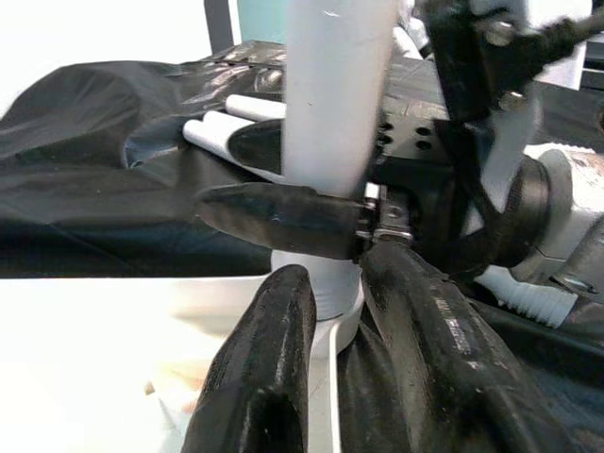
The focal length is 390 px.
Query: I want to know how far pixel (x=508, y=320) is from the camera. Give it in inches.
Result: 9.6
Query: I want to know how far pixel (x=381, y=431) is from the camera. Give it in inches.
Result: 7.8
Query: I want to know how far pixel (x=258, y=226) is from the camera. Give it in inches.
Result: 6.0
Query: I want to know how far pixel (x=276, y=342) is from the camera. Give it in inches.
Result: 2.6
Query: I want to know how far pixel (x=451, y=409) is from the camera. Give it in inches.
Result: 2.2
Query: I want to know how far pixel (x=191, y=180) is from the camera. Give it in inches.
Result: 14.3
